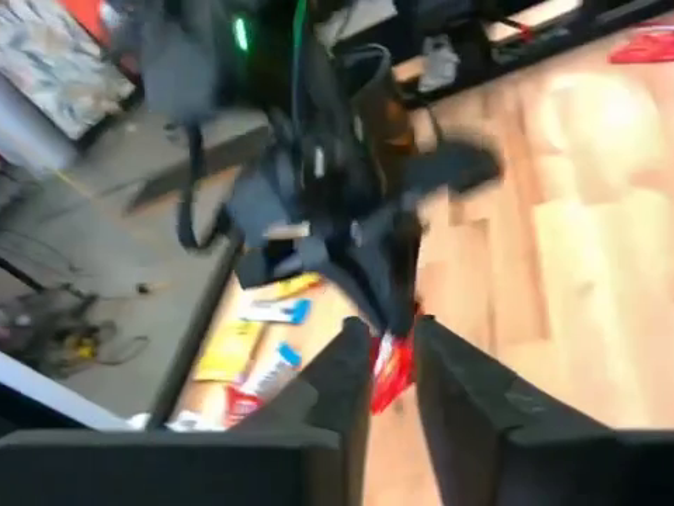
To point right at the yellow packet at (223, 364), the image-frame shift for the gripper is down.
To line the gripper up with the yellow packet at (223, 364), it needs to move 16 cm left.
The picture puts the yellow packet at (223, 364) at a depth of 51 cm.
